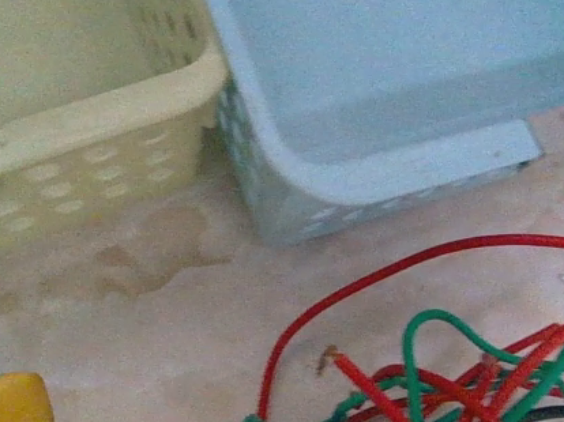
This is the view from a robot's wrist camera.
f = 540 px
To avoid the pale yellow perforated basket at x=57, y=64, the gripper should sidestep right.
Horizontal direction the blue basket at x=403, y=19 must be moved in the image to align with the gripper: left.
